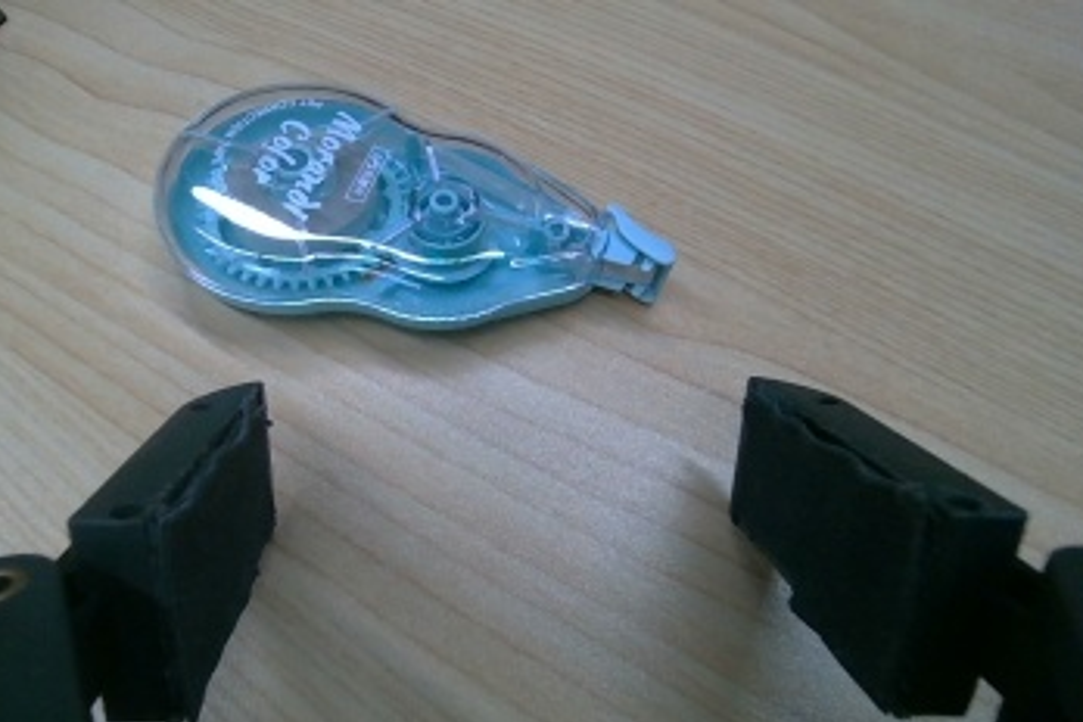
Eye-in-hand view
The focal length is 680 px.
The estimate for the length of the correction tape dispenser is 0.09 m.
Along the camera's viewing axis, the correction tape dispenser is 0.12 m out.
